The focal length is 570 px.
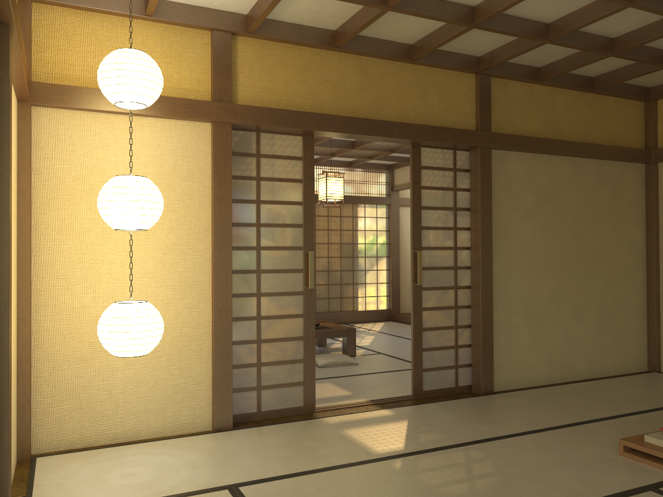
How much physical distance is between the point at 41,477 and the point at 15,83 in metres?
2.22

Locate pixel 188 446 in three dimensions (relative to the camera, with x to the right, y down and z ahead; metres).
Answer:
(-0.94, 1.30, 3.78)

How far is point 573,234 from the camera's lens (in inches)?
225

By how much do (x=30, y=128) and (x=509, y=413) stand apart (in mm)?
3966

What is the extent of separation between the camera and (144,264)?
3970mm

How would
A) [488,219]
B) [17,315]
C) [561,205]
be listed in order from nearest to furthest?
1. [17,315]
2. [488,219]
3. [561,205]

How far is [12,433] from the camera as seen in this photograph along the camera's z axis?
10.6ft

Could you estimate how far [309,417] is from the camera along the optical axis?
4459 mm

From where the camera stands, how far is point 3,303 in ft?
7.79

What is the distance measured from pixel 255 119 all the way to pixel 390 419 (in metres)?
2.47

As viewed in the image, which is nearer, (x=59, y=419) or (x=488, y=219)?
(x=59, y=419)

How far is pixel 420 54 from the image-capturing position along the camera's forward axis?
15.5 feet

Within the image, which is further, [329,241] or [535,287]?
[329,241]

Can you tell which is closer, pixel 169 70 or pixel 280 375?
pixel 169 70

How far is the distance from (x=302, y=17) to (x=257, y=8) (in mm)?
410

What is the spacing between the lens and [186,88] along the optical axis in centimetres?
411

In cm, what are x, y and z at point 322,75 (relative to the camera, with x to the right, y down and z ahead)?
(-7, -138, 457)

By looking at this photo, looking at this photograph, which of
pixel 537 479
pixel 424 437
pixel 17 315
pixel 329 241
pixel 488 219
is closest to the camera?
pixel 537 479

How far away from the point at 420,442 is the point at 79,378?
7.53ft

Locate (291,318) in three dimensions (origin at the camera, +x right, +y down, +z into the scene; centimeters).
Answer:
(-32, 56, 456)

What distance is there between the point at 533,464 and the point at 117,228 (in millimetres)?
2780

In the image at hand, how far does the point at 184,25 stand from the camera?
13.4 ft

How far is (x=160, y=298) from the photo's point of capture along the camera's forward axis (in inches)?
158
